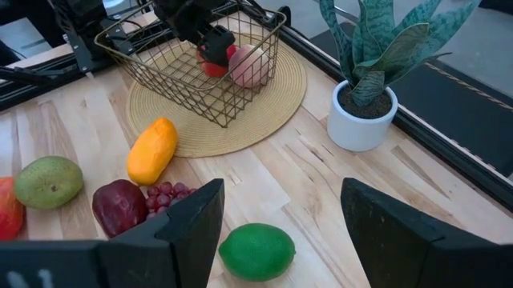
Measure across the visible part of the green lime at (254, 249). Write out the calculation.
Actual size ≈ 7.4 cm
Edge pixels: (232, 230), (282, 273)
Apparent size = √((282 - 232)² + (273 - 230)²) = 66 px
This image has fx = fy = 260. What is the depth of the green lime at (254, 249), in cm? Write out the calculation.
Distance from the camera = focal length × actual size / apparent size = 260 × 7.4 / 66 = 29.2 cm
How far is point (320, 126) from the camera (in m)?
0.46
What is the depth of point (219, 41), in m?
0.40
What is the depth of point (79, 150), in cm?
47.8
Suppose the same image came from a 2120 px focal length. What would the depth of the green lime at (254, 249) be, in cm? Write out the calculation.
Distance from the camera = focal length × actual size / apparent size = 2120 × 7.4 / 66 = 237.7 cm
